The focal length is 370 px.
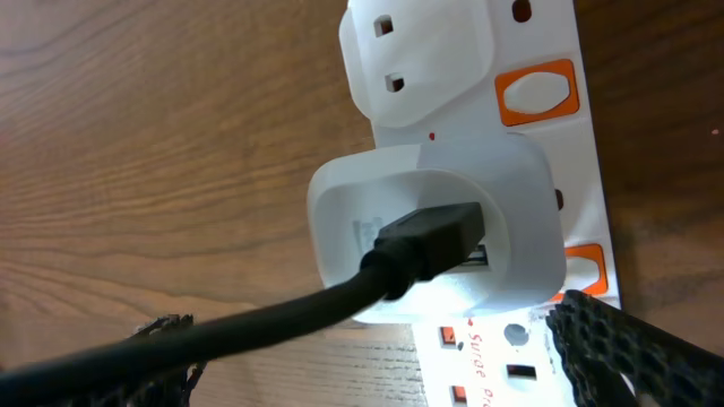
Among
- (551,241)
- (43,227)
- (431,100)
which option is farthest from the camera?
(43,227)

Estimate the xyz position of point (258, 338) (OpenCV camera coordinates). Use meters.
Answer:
(-0.012, 0.016, 0.044)

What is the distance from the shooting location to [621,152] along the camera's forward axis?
116 mm

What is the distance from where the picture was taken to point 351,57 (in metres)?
0.121

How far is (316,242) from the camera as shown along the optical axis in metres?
0.110

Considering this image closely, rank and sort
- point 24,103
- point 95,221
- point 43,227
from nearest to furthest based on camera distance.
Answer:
point 95,221
point 24,103
point 43,227

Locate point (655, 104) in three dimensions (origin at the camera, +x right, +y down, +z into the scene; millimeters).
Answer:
(90, -30, 111)

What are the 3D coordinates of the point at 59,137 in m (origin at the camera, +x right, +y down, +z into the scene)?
(-0.230, -0.049, 0.279)

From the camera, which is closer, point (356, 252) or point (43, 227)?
point (356, 252)

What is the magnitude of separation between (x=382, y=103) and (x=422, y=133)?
1.6 cm

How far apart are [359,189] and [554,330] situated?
0.061 metres

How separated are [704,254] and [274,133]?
17.1cm

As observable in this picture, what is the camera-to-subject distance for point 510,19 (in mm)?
101

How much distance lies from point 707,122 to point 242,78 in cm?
18.3

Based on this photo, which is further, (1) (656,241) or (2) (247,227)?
(2) (247,227)

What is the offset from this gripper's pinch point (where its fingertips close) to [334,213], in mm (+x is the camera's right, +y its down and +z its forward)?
(-7, -32, 7)

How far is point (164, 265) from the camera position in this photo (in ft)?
0.793

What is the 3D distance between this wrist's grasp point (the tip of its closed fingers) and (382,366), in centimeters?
9.1

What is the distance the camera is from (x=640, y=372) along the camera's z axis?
6.4 cm

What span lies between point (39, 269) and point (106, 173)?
0.162 metres

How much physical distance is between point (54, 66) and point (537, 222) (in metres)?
0.335

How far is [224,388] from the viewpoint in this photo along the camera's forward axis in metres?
0.233

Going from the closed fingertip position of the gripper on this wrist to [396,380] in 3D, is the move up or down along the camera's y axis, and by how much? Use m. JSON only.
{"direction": "down", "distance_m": 0.049}

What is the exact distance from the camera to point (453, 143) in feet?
0.300

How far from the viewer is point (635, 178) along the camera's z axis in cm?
11.6

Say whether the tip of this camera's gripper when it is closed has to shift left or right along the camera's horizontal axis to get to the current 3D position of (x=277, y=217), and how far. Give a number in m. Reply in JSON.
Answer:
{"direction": "left", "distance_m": 0.041}

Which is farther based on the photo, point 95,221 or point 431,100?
point 95,221
